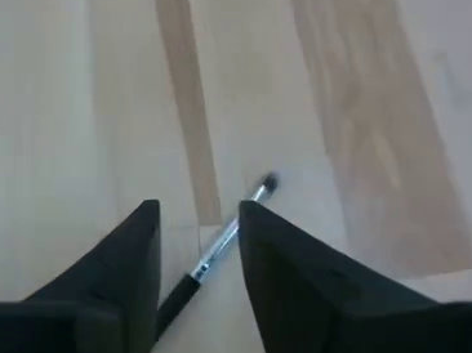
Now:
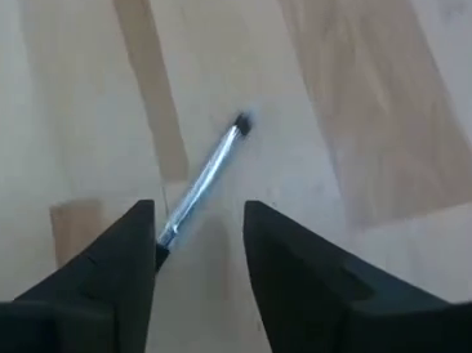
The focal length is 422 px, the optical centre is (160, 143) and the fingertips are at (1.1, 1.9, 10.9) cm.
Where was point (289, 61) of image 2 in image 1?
[314, 132]
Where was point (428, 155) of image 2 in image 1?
[430, 226]
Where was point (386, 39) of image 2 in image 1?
[401, 120]
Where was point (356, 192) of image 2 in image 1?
[363, 250]
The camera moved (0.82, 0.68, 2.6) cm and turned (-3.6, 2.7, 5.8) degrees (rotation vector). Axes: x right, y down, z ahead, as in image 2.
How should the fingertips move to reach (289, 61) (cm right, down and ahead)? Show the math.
Same point in image 1: (314, 132)
Lens distortion: small
With the camera's turn undone = (314, 132) rotated by (3.6, -2.7, -5.8) degrees = (289, 91)
Disparity in y = 91 - 61 = 30 px
Pixels from centre = 91 - 143 = -52 px
Depth = (focal length * move down - pixels from centre * move ahead) / disparity = (422 * 0.68 - (-52) * 2.6) / 30 = (286.96 - (-135.2)) / 30 = 422.16 / 30 = 14.1 cm
Right of the camera = (x - centre x) * depth / focal length = (289 - 160) * 14.1 / 422 = 4.3 cm
Down from the camera = (y - centre y) * depth / focal length = (61 - 143) * 14.1 / 422 = -2.7 cm
Offset = (right, down, depth) - fingertips = (4.3, -2.7, 14.1) - (1.1, 1.9, 10.9) = (3.2, -4.6, 3.2) cm
Is that point where the fingertips would close? no
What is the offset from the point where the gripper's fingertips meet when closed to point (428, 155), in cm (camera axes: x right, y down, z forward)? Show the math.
Same point in image 1: (430, 226)
Lens distortion: small
With the camera's turn undone = (430, 226) rotated by (3.6, -2.7, -5.8) degrees = (406, 171)
Disparity in x = 406 - 428 = -22 px
Pixels from centre = 406 - 160 = 246 px
Depth = (focal length * move right - pixels from centre * move ahead) / disparity = (422 * 0.82 - 246 * 2.6) / (-22) = (346.04 - 639.6) / (-22) = -293.56 / (-22) = 13.3 cm
Right of the camera = (x - centre x) * depth / focal length = (428 - 160) * 13.3 / 422 = 8.4 cm
Down from the camera = (y - centre y) * depth / focal length = (155 - 143) * 13.3 / 422 = 0.4 cm
Offset = (right, down, depth) - fingertips = (8.4, 0.4, 13.3) - (1.1, 1.9, 10.9) = (7.3, -1.5, 2.4) cm
Is that point where the fingertips would close? no
